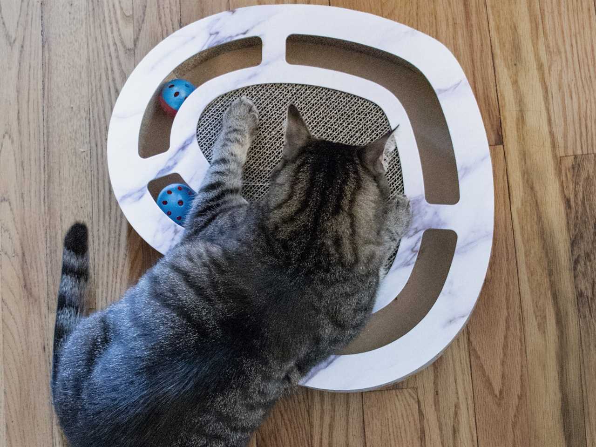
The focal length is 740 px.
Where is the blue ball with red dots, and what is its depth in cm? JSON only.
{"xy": [176, 201], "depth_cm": 74.4}
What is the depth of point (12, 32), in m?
0.813
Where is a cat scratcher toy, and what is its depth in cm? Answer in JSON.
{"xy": [342, 109], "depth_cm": 75.3}
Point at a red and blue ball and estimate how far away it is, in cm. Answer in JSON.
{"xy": [174, 95], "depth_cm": 75.8}
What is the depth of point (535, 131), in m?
0.793
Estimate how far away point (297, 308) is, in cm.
63.9
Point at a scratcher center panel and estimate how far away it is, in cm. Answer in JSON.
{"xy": [316, 115], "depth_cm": 75.6}
